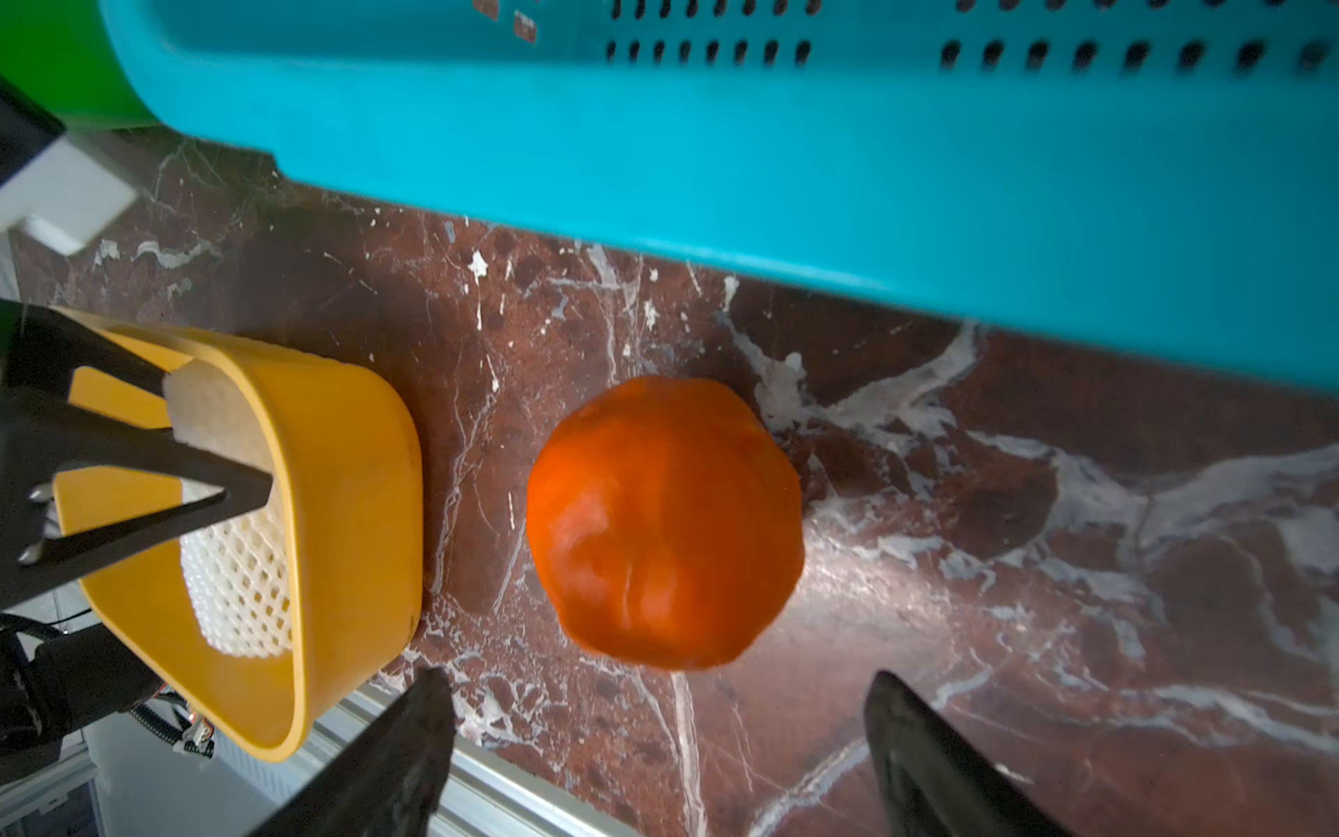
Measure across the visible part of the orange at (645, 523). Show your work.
Actual span ≈ 6.8 cm
Opposite edges: (526, 523), (802, 523)
Span in the image = 802 - 526 = 276 px
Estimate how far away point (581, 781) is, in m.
0.210
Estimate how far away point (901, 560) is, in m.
0.140
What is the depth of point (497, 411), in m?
0.201
